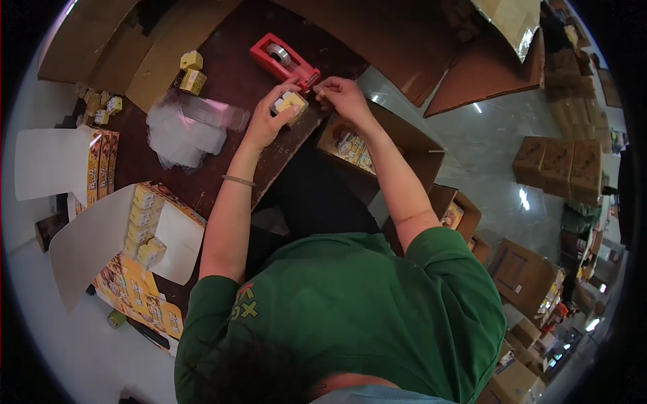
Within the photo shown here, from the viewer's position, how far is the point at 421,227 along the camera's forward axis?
0.346 m

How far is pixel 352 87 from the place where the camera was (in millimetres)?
337

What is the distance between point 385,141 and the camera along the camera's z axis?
1.115ft

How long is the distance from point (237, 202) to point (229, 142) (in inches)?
6.00

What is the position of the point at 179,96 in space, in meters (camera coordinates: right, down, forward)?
(-0.327, -0.238, 0.365)

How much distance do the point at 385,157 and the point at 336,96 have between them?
0.471 feet

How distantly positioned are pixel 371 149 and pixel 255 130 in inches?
8.30

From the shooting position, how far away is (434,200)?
30.70 inches

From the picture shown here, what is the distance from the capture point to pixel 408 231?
36.8cm

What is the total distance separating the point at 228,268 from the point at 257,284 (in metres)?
0.085

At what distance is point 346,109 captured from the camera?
13.48 inches

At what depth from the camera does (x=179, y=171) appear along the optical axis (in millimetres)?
405

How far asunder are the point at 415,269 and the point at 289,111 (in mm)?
301

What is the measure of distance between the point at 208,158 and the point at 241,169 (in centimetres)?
13.8

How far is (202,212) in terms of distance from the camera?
43.4cm

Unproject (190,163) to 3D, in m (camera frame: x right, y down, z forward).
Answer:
(-0.266, -0.072, 0.369)

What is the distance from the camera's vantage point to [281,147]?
41.9cm

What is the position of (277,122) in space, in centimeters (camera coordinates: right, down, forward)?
(-6.7, -12.3, 31.8)
